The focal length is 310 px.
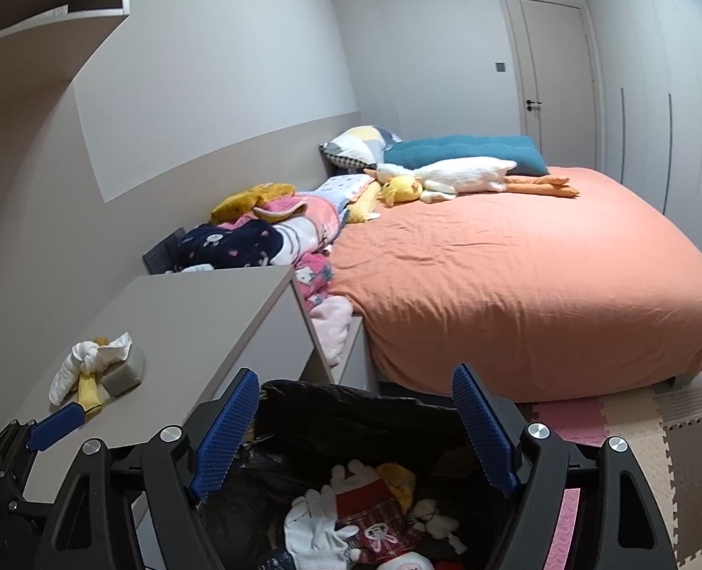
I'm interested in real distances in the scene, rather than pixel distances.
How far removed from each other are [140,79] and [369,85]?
7.948 feet

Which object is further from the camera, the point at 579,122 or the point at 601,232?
the point at 579,122

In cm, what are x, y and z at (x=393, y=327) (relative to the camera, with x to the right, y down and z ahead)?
(12.0, 12.1, 86.2)

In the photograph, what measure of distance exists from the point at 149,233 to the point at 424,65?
2.738 metres

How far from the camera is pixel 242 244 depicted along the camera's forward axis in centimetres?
68.5

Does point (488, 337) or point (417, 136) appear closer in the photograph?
point (488, 337)

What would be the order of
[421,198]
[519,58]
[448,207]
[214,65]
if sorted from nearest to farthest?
[214,65] → [448,207] → [421,198] → [519,58]

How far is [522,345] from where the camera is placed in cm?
76.1

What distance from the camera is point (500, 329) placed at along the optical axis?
770 millimetres

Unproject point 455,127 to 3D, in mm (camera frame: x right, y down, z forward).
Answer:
(978, -1488, 2489)

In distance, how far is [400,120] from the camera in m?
2.579

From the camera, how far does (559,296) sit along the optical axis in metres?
0.723

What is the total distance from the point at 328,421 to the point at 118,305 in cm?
55.3

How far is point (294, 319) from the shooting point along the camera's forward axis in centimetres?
51.1

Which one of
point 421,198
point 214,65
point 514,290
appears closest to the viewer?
point 514,290

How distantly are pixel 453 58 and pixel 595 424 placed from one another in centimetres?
293.8

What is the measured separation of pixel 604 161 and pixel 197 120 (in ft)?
10.984

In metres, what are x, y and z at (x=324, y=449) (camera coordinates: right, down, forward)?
(-0.039, 0.237, 0.394)

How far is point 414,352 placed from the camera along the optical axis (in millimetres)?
873

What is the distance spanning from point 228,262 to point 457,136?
1.861 meters

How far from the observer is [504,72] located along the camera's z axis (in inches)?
80.65

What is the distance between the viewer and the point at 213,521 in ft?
0.786

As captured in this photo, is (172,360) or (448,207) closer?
(172,360)
